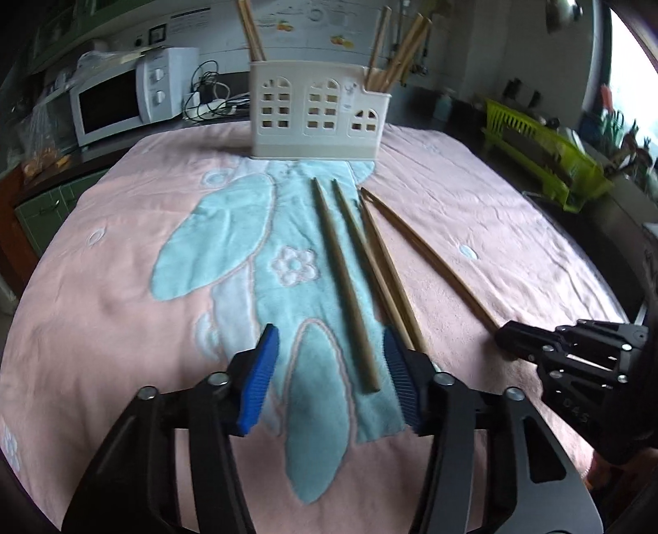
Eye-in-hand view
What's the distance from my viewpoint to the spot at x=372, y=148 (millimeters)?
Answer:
roughly 348 mm
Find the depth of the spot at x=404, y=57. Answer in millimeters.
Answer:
roughly 229 mm
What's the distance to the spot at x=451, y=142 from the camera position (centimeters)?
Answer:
roughly 53.6 cm
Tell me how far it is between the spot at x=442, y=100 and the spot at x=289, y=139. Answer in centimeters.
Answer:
roughly 93.1 cm
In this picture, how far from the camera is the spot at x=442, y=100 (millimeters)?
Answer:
roughly 848 mm
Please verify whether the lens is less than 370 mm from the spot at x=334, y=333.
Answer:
yes
